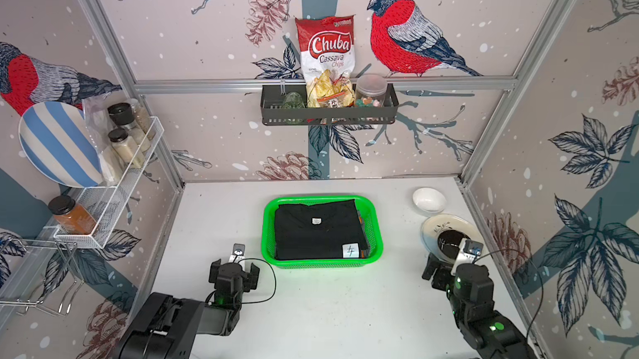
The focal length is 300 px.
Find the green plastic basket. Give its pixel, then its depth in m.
(370, 209), 1.030 m
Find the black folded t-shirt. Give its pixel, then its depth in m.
(324, 230), 1.013 m
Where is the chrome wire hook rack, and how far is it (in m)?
(56, 284), 0.692 m
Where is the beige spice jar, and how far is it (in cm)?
(129, 153), 78.4 cm
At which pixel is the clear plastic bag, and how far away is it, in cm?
(98, 123), 71.7 cm
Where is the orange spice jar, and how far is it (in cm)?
(71, 218), 62.0 cm
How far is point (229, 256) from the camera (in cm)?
82.9
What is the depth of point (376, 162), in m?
1.242
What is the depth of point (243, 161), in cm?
121.3
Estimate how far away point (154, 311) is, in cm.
49.2
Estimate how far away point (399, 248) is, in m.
1.026
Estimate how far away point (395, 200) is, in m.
1.185
